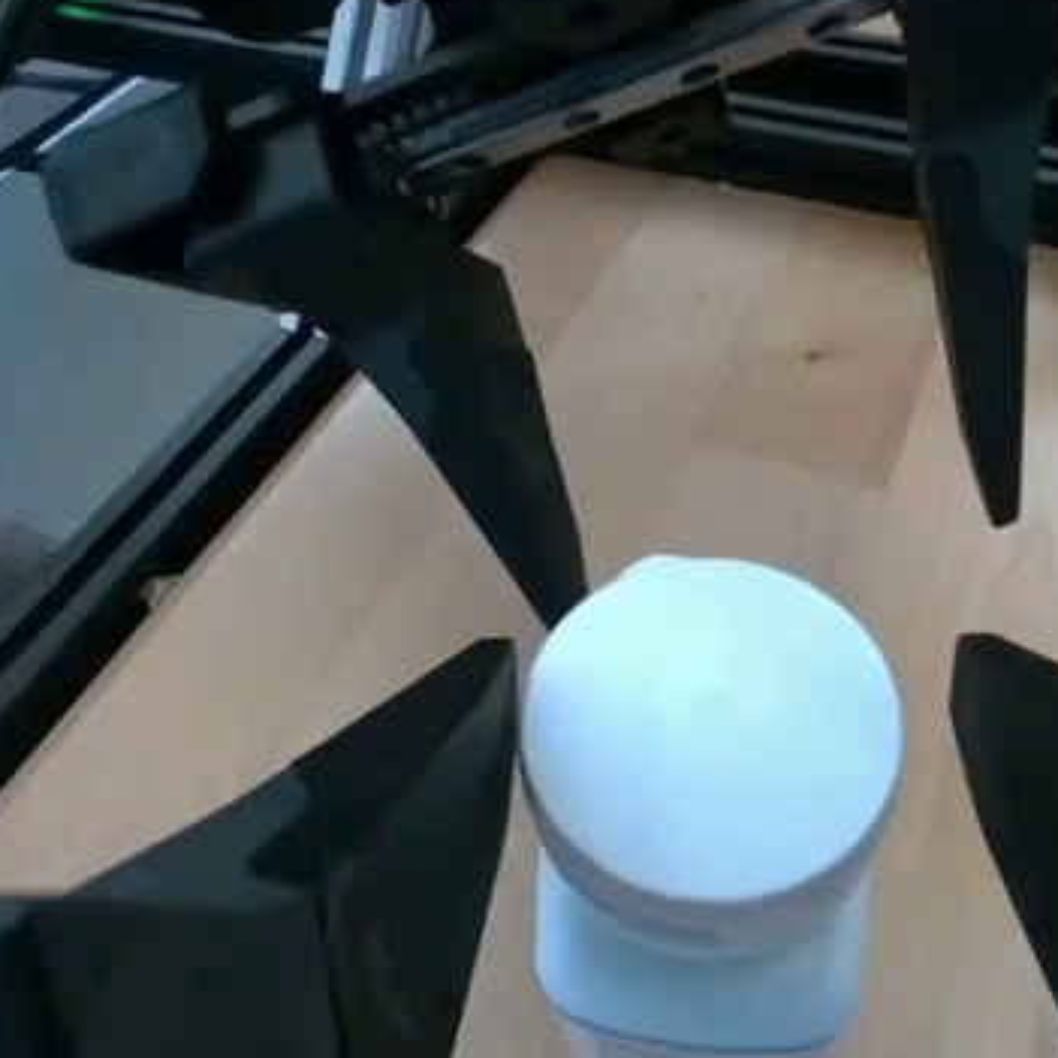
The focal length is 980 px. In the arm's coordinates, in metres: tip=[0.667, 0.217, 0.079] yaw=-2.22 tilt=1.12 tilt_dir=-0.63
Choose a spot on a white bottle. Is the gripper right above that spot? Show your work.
White bottle: pixel (709, 743)
Spot straight below the gripper: (755, 686)
Offset right in the picture: about -0.006 m
Offset up in the picture: about -0.011 m
Picture right, in the arm's axes = (cos(yaw), sin(yaw)) = (cos(-2.22), sin(-2.22)) = (-0.605, -0.797)
Picture up, in the arm's axes = (-sin(yaw), cos(yaw)) = (0.797, -0.605)
Move = offset right * picture right + offset up * picture up = -0.006 * (-0.605, -0.797) + (-0.011) * (0.797, -0.605) = (-0.005, 0.011) m
Goal = tip + move = (0.667, 0.217) + (-0.005, 0.011) = (0.662, 0.228) m
Length of the move = sqrt((-0.005)^2 + 0.011^2) = 0.012 m
Lined up (within 0.02 m)? 0.012 < 0.02, so yes
